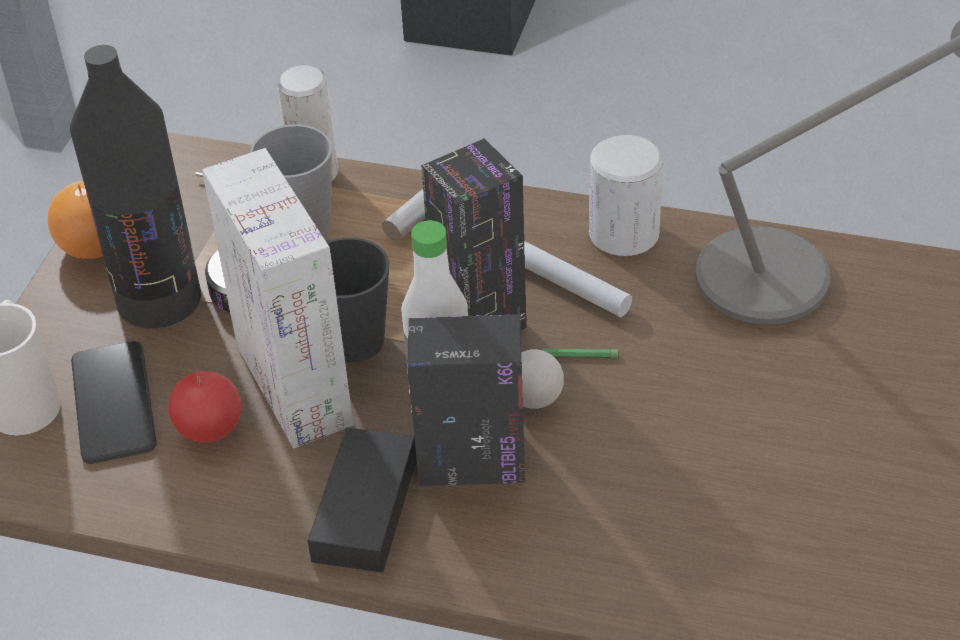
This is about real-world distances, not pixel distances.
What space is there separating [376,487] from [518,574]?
0.151 metres

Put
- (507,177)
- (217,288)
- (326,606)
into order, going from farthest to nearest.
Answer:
(326,606)
(217,288)
(507,177)

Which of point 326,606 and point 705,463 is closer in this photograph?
point 705,463

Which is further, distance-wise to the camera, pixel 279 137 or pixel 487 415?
pixel 279 137

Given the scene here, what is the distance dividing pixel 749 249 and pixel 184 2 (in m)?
2.179

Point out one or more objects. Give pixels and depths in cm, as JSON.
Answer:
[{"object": "cup", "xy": [363, 308], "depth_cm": 163.6}, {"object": "ball", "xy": [540, 378], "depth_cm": 160.8}]

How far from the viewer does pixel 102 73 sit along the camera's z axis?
5.081 ft

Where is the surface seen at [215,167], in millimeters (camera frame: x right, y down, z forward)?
(-241, -139, 1554)

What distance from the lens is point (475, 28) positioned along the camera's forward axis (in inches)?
133.95

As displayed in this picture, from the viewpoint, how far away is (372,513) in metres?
1.523

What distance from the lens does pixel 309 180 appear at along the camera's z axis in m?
1.738

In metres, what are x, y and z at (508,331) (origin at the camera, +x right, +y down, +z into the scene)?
(0.025, 0.010, 1.493)

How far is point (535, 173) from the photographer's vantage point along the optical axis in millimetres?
3173

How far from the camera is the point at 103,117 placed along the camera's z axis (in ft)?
5.142

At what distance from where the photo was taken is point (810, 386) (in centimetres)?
165.5

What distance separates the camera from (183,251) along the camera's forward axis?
1.703 metres

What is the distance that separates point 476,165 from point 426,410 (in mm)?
242

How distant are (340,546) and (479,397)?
0.179 m
